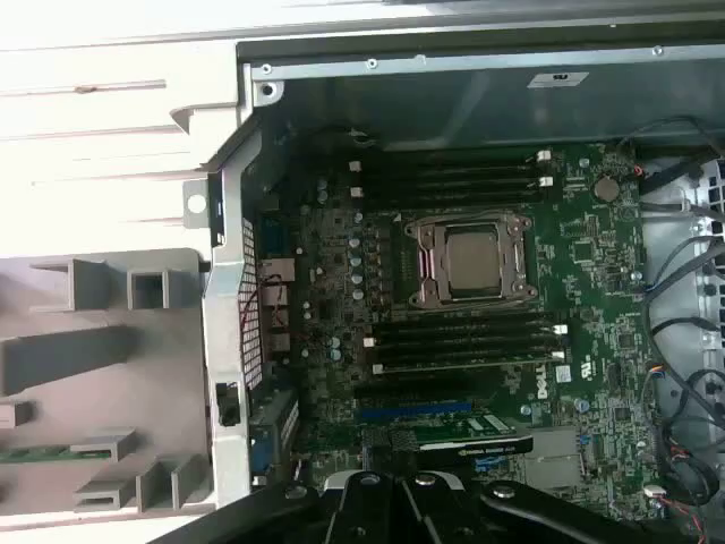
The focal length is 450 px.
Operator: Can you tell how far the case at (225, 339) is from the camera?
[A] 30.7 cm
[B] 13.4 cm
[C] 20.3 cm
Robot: C
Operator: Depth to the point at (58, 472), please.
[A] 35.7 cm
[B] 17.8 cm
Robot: A
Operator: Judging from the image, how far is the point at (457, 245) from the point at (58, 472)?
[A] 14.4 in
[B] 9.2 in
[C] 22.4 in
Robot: A
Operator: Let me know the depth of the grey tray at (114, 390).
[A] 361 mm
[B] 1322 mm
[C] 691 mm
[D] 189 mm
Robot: A
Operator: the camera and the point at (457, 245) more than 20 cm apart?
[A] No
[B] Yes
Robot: B
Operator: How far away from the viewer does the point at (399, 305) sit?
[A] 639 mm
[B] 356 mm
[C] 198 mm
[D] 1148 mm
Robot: B
